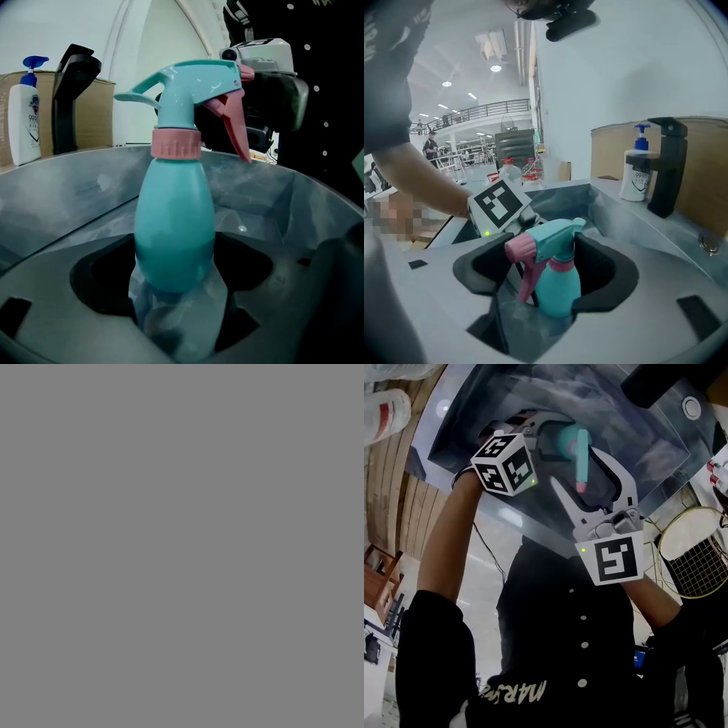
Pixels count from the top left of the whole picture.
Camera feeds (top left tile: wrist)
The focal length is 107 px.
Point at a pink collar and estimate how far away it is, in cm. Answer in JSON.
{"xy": [176, 143], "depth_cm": 5.8}
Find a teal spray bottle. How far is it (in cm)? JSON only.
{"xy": [174, 227], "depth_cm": 5.8}
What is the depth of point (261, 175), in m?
0.185
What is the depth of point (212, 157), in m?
0.225
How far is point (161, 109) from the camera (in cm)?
6.0
